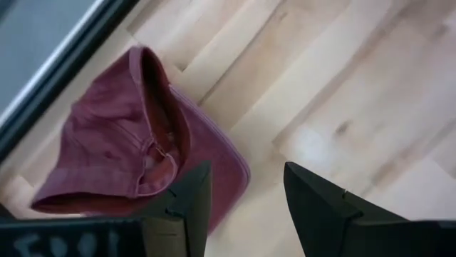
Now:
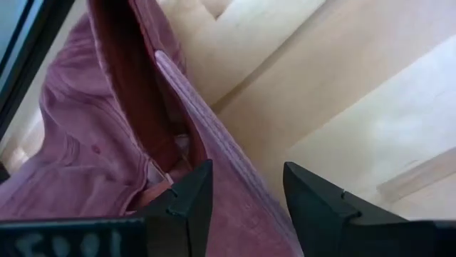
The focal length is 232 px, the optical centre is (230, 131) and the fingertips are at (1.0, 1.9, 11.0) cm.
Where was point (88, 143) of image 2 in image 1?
[99, 150]
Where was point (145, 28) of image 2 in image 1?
[164, 74]
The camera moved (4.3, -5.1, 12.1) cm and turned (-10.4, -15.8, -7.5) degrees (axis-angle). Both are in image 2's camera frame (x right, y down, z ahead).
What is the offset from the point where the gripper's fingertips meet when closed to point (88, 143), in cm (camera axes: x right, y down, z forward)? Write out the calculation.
Match in image 1: (99, 150)
Lens distortion: small
Without the rotation = (99, 150) rotated by (10.4, 15.8, 7.5) degrees = (174, 96)
Parallax in x = 174 - 88 = 86 px
Pixels from centre = 174 - 230 = -56 px
Depth = (focal length * move right - pixels from centre * move ahead) / parallax = (232 * 4.3 - (-56) * 12.1) / 86 = (997.6 - (-677.6)) / 86 = 1675.2 / 86 = 19.5 cm
Right of the camera = (x - centre x) * depth / focal length = (88 - 230) * 19.5 / 232 = -11.9 cm
Down from the camera = (y - centre y) * depth / focal length = (143 - 131) * 19.5 / 232 = 1.0 cm
Offset = (right, down, depth) - fingertips = (-11.9, 1.0, 19.5) - (1.0, 1.9, 11.0) = (-12.9, -0.9, 8.5) cm
Is that point where the fingertips would close? no
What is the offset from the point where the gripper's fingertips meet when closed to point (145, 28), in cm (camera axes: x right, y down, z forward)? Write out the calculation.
Match in image 1: (164, 74)
Lens distortion: small
Without the rotation = (164, 74) rotated by (10.4, 15.8, 7.5) degrees = (239, 25)
Parallax in x = 239 - 145 = 94 px
Pixels from centre = 239 - 230 = 9 px
Depth = (focal length * move right - pixels from centre * move ahead) / parallax = (232 * 4.3 - 9 * 12.1) / 94 = (997.6 - 108.9) / 94 = 888.7 / 94 = 9.5 cm
Right of the camera = (x - centre x) * depth / focal length = (145 - 230) * 9.5 / 232 = -3.5 cm
Down from the camera = (y - centre y) * depth / focal length = (28 - 131) * 9.5 / 232 = -4.2 cm
Offset = (right, down, depth) - fingertips = (-3.5, -4.2, 9.5) - (1.0, 1.9, 11.0) = (-4.5, -6.1, -1.5) cm
Is that point where the fingertips would close? no
